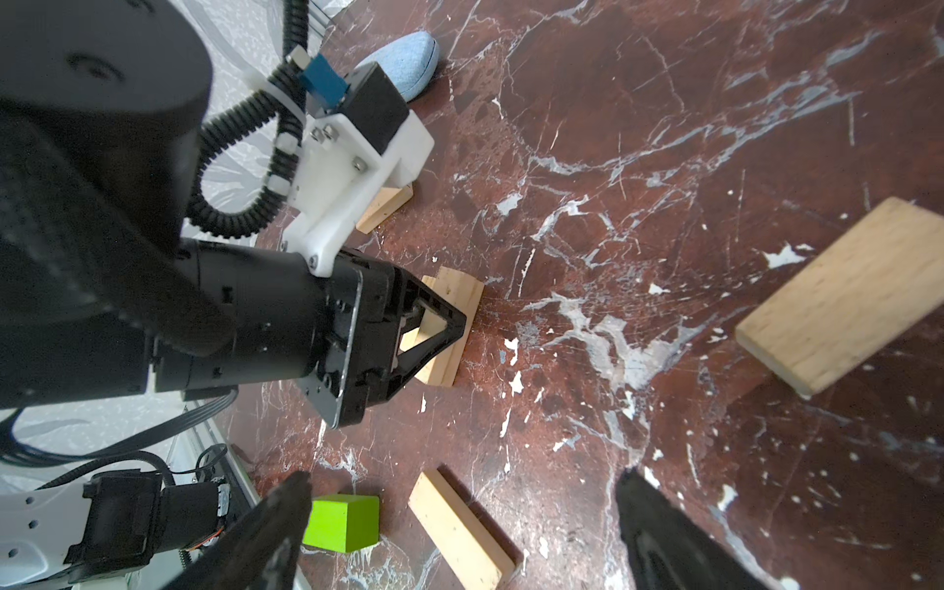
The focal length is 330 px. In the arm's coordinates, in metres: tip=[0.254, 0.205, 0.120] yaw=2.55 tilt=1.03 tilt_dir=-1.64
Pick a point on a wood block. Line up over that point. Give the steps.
Wood block: at (480, 564)
Spot straight below the gripper: (592, 461)
Error right in the image: about -0.066 m
Error up in the image: about -0.051 m
Image right, in the arm's axes = (cos(yaw), sin(yaw)) = (cos(2.55), sin(2.55)) = (-0.830, 0.558)
Image up, in the arm's axes = (-sin(yaw), cos(yaw)) = (-0.558, -0.830)
Move = error right * image right + error up * image up = -0.066 * (-0.830, 0.558) + (-0.051) * (-0.558, -0.830) = (0.083, 0.006) m
New position = tip + move = (0.254, 0.205) + (0.083, 0.006) = (0.337, 0.211) m
Length of the move = sqrt(0.083^2 + 0.006^2) = 0.083 m
Lined up before moving (within 0.02 m)? 0.083 >= 0.02, so no
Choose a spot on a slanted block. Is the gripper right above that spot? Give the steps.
Slanted block: at (342, 529)
Spot straight below the gripper: (592, 461)
Error right in the image: about -0.177 m
Error up in the image: about -0.047 m
Image right, in the arm's axes = (cos(yaw), sin(yaw)) = (cos(2.55), sin(2.55)) = (-0.830, 0.558)
Image up, in the arm's axes = (-sin(yaw), cos(yaw)) = (-0.558, -0.830)
Move = error right * image right + error up * image up = -0.177 * (-0.830, 0.558) + (-0.047) * (-0.558, -0.830) = (0.173, -0.060) m
New position = tip + move = (0.254, 0.205) + (0.173, -0.060) = (0.427, 0.145) m
Length of the move = sqrt(0.173^2 + (-0.060)^2) = 0.183 m
Lined up (within 0.02 m)? 0.183 >= 0.02, so no
